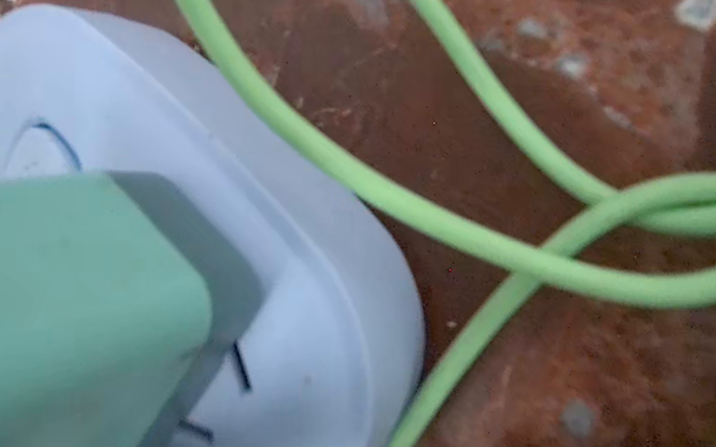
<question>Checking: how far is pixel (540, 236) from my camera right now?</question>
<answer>3.9 in.</answer>
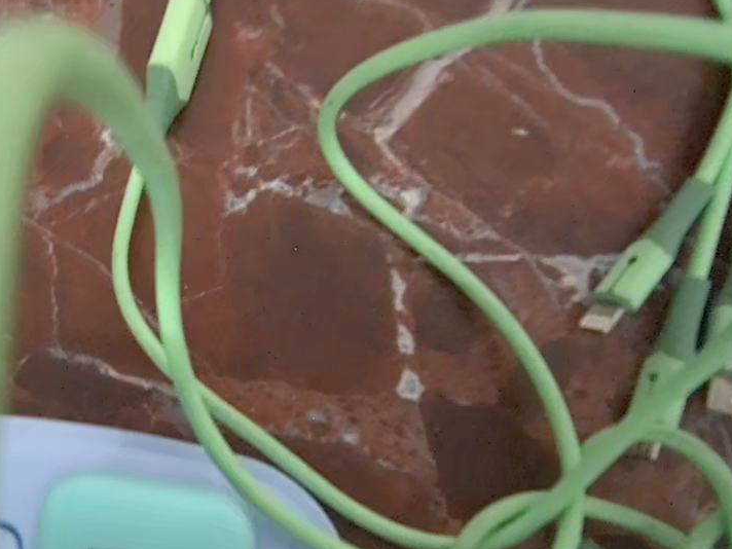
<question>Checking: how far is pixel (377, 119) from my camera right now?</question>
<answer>7.1 in.</answer>
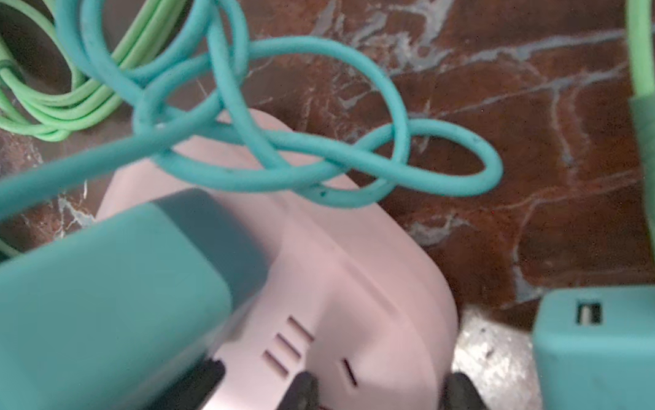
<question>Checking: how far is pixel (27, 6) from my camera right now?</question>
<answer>6.3 in.</answer>
